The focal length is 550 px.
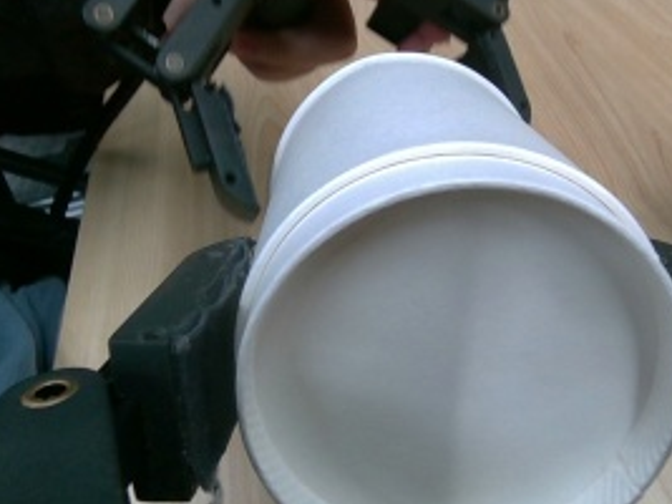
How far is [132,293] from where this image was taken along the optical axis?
0.311m

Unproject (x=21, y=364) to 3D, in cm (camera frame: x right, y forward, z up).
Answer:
(-14.9, 27.7, -5.3)

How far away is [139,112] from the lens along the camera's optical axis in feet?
1.383

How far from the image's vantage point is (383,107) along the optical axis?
0.087 metres

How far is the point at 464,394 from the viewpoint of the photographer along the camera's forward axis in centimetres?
7.2

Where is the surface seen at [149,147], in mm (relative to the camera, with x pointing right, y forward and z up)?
(-128, 392, 73)

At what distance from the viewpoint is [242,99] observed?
0.406 m

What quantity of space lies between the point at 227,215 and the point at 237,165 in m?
0.176

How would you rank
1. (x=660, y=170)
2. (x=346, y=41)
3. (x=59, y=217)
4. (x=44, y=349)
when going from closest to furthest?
(x=346, y=41), (x=660, y=170), (x=44, y=349), (x=59, y=217)

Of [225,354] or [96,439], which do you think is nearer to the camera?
[96,439]

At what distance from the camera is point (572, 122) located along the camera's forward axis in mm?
322

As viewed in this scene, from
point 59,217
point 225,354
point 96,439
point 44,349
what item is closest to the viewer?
point 96,439

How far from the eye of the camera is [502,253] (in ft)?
0.214

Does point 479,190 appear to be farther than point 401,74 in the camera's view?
No

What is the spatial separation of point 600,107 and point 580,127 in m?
0.024

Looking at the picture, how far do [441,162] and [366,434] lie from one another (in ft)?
0.125

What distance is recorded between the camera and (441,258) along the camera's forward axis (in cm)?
6.6

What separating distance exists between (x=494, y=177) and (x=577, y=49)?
36.6 centimetres

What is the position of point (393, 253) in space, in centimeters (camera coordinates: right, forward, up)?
(0.7, 6.7, 0.0)

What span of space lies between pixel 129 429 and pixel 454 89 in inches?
2.87

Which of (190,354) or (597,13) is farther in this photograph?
(597,13)

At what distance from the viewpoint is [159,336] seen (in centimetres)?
6.9
